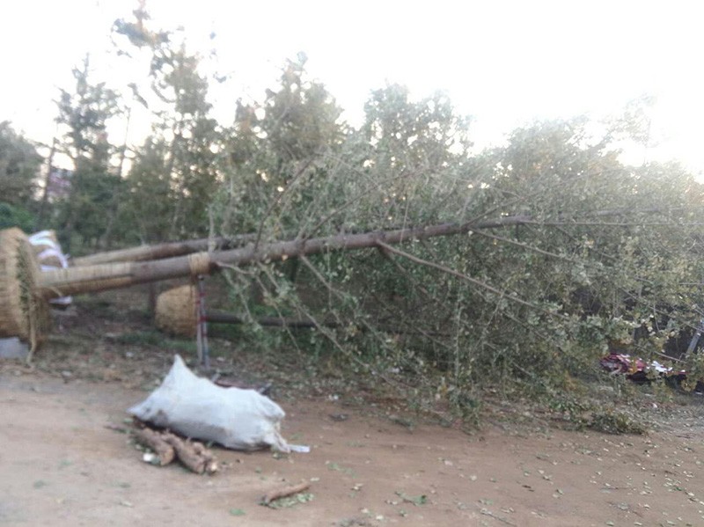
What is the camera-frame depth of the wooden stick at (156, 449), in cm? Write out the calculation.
Edge pixels: (144, 427), (166, 465)
Physical size parallel to the image plane ≈ 30.7 cm
Apparent size = sqrt((166 - 144)^2 + (465 - 427)^2) = 44 px
Focal length ≈ 680 px
Distance from the camera = focal length * physical size / apparent size = 680 * 30.7 / 44 = 474.5 cm
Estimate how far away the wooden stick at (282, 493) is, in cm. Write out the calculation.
Edge pixels: (260, 502), (310, 483)
Physical size parallel to the image plane ≈ 34.0 cm
Apparent size = sqrt((310 - 260)^2 + (502 - 483)^2) = 53 px
Distance from the camera = focal length * physical size / apparent size = 680 * 34.0 / 53 = 436.2 cm
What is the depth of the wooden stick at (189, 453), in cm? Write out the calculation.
Edge pixels: (164, 432), (213, 474)
Physical size parallel to the image plane ≈ 43.7 cm
Apparent size = sqrt((213 - 164)^2 + (474 - 432)^2) = 65 px
Distance from the camera = focal length * physical size / apparent size = 680 * 43.7 / 65 = 457.2 cm
